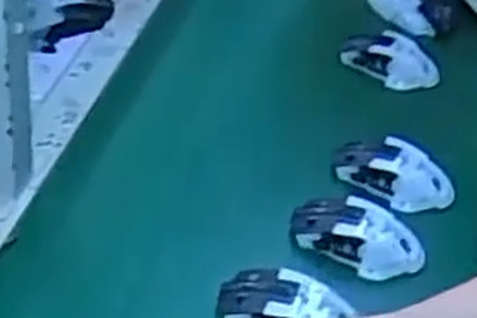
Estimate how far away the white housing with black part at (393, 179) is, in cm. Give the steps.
Opposite edges: (342, 146), (452, 204)
Real size ≈ 11.6 cm
Apparent size = √((452 - 342)² + (204 - 146)²) = 124 px
Focal length ≈ 950 px
Depth = focal length · real size / apparent size = 950 · 11.6 / 124 = 88.9 cm
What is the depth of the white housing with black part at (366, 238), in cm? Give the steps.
Opposite edges: (296, 207), (423, 267)
Real size ≈ 12.0 cm
Apparent size = √((423 - 296)² + (267 - 207)²) = 140 px
Depth = focal length · real size / apparent size = 950 · 12.0 / 140 = 81.4 cm
